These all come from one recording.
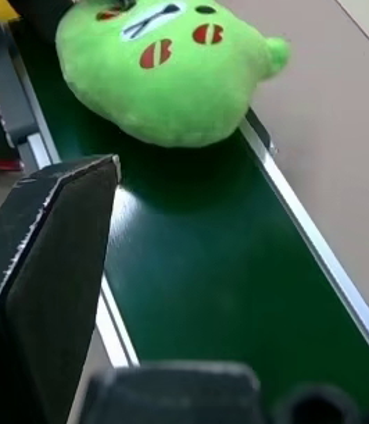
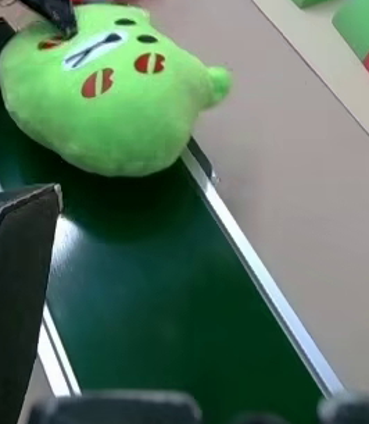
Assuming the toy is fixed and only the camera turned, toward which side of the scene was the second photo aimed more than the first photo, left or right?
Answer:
Right.
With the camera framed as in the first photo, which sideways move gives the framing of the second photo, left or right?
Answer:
Right.
